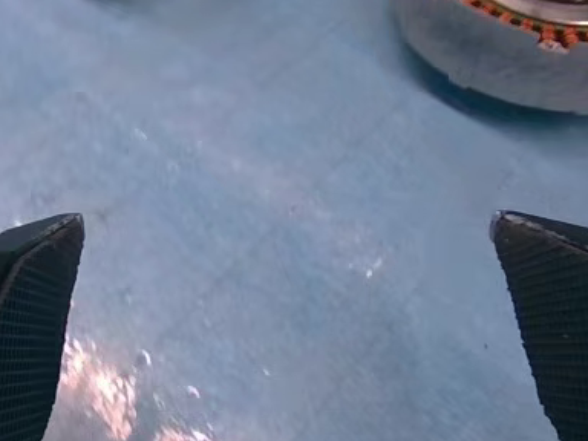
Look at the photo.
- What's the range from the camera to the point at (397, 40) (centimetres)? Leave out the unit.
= 21.9
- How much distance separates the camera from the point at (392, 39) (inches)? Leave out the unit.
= 8.6
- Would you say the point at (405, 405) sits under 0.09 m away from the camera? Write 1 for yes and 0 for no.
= 0
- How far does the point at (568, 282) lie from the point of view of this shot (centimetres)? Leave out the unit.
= 8.9
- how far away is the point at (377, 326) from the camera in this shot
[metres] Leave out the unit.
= 0.159
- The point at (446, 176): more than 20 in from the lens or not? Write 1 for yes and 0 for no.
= 0
